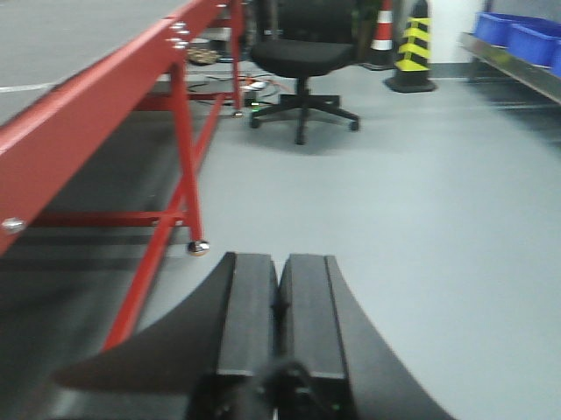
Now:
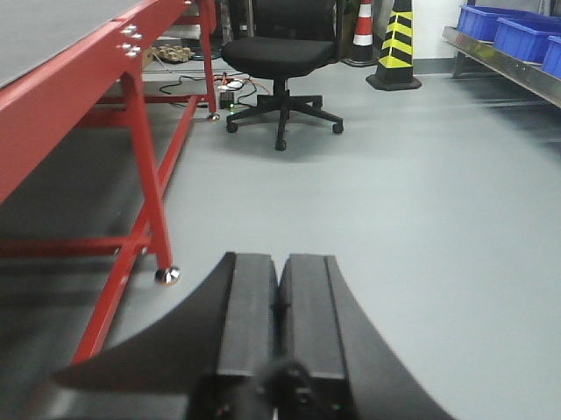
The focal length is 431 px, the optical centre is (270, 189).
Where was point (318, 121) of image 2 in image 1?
[336, 118]
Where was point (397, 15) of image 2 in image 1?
[414, 21]
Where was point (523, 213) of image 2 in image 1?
[528, 204]
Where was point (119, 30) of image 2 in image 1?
[170, 26]
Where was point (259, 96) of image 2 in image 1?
[281, 95]
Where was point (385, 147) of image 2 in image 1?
[399, 143]
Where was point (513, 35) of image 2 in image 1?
[525, 40]
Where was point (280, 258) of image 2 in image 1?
[299, 237]
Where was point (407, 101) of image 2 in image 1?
[422, 103]
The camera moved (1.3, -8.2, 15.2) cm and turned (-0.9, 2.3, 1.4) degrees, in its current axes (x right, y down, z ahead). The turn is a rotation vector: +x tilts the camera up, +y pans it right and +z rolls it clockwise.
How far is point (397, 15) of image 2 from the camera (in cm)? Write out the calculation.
Same point in image 1: (414, 21)
Lens distortion: small
With the camera's turn undone = (414, 21) rotated by (0.9, -2.3, -1.4) degrees = (392, 12)
Parallax in x = 392 - 397 = -5 px, too small to triangulate
Estimated depth ≈ 274.8 cm
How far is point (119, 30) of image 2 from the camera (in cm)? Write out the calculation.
Same point in image 1: (170, 26)
Lens distortion: small
With the camera's turn undone = (170, 26) rotated by (0.9, -2.3, -1.4) degrees = (147, 19)
Parallax in x = 147 - 119 = 28 px
Pixels from centre = 147 - 270 = -123 px
Depth = (focal length * move right - pixels from centre * move ahead) / parallax = (431 * 1.3 - (-123) * 15.2) / 28 = (560.3 - (-1869.6)) / 28 = 2429.9 / 28 = 86.8 cm
